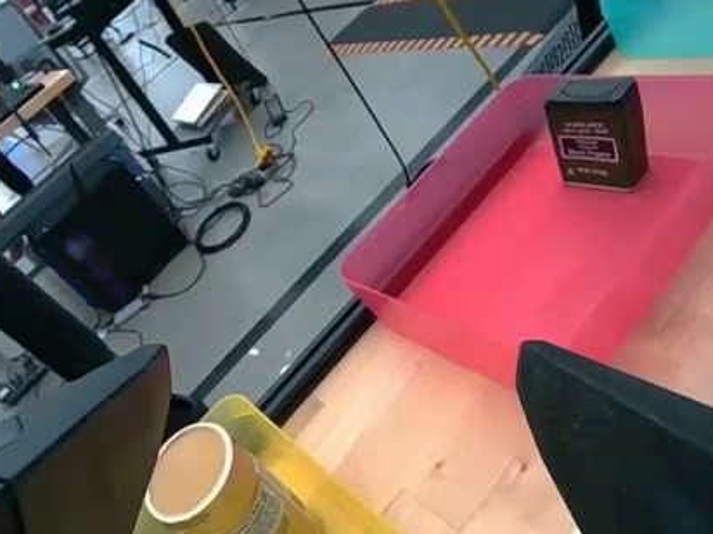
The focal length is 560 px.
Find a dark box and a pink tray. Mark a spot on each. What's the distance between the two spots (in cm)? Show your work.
Dark box: pixel (594, 106), depth ≈ 39.8 cm
Pink tray: pixel (506, 260), depth ≈ 44.3 cm
Offset in the image plane ≈ 11.8 cm
Depth offset = 44.3 − 39.8 = 4.5 cm
Total distance = √(offset in the image plane² + depth offset²) = √(11.8² + 4.5²) = 12.6 cm
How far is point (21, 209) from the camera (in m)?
2.239
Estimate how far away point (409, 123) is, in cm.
237.4
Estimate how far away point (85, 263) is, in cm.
233.1
